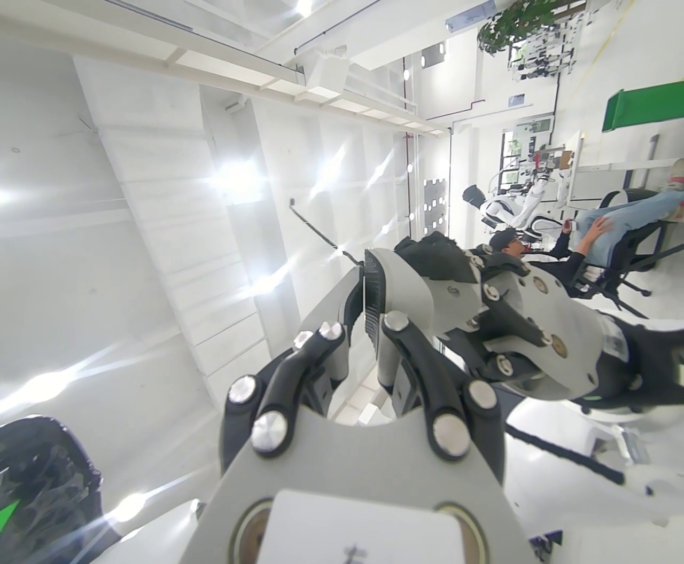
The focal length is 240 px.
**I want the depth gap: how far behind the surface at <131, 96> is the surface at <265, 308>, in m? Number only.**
1.93

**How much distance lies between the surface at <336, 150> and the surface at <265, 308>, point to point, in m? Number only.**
3.38

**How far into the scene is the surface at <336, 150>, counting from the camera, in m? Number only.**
4.83

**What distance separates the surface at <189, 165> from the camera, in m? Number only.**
2.61

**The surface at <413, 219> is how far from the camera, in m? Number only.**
7.26

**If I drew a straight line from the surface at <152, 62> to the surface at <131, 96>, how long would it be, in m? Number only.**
0.41

